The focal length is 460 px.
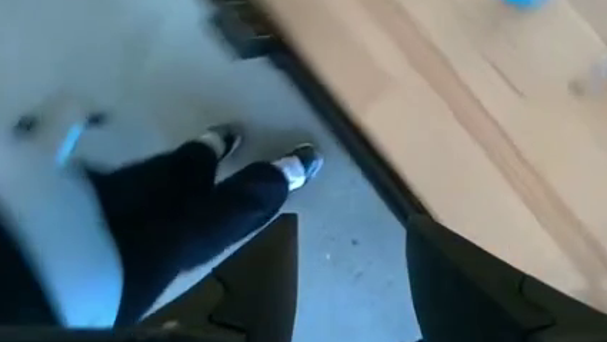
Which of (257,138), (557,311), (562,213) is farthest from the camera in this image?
(257,138)

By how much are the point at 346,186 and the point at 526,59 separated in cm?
104.6

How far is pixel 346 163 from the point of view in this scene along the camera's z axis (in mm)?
1373

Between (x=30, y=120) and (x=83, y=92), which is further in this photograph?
(x=30, y=120)

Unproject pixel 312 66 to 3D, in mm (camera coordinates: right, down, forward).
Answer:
(8, -98, 433)

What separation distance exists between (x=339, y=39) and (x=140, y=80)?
1.349 m

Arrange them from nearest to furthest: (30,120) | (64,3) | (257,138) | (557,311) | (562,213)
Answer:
1. (557,311)
2. (562,213)
3. (257,138)
4. (64,3)
5. (30,120)

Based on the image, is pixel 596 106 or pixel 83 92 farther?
pixel 83 92

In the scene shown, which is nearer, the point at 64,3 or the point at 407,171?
the point at 407,171

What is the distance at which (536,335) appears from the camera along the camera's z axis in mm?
57

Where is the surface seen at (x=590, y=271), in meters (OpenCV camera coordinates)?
(0.236, 0.082, 0.376)

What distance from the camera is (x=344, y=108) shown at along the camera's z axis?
0.430 meters

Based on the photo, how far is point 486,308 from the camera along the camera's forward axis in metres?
0.067

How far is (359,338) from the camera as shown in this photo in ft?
4.961

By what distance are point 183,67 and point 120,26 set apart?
288 mm

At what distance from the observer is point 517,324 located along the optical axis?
60 mm

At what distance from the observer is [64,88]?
5.820 ft

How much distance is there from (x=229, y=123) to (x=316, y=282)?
58.8 cm

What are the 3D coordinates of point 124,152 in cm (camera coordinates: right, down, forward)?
(-66.0, -7.0, 172.8)

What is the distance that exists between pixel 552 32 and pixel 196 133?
134.4 cm

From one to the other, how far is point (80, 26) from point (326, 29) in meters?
1.540

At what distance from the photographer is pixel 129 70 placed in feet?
5.312

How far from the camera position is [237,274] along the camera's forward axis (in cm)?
7.5
